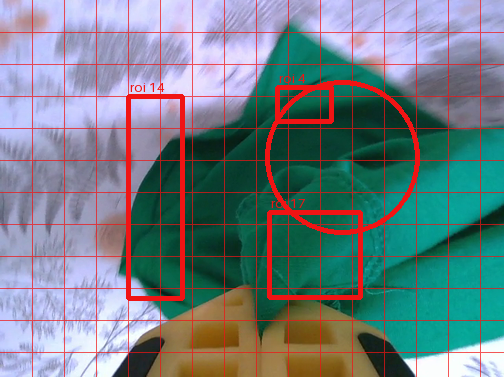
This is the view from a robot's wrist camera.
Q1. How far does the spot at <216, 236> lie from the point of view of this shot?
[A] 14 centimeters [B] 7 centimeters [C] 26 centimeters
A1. [C] 26 centimeters

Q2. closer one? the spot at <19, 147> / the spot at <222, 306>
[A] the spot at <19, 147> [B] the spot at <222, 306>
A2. [B] the spot at <222, 306>

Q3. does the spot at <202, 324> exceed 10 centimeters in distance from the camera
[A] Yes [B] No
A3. [B] No

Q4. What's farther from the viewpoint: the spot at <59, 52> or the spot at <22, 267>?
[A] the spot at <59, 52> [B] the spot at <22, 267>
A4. [A] the spot at <59, 52>

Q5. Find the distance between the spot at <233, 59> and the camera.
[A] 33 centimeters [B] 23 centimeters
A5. [A] 33 centimeters

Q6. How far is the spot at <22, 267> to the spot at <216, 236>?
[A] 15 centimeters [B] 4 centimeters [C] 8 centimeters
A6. [A] 15 centimeters

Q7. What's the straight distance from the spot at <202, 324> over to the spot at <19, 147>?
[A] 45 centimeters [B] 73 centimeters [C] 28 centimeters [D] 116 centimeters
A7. [C] 28 centimeters

